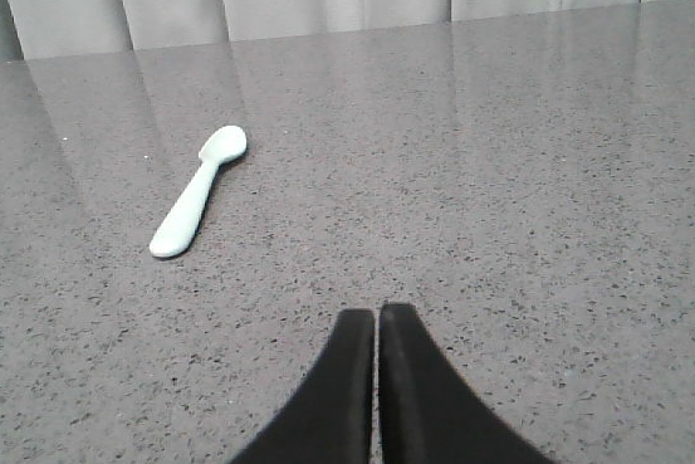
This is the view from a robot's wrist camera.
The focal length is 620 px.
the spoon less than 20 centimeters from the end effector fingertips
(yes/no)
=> no
